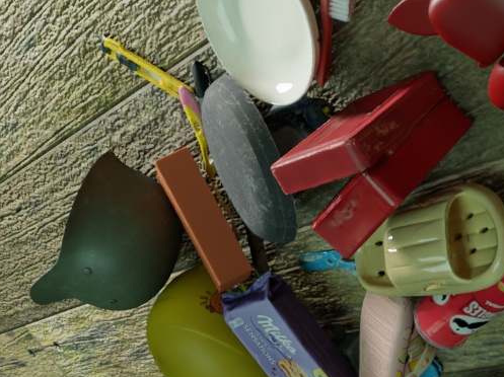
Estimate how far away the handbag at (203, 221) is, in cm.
117.6
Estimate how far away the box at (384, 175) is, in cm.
90.9
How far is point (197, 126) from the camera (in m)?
1.136
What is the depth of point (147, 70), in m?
1.129
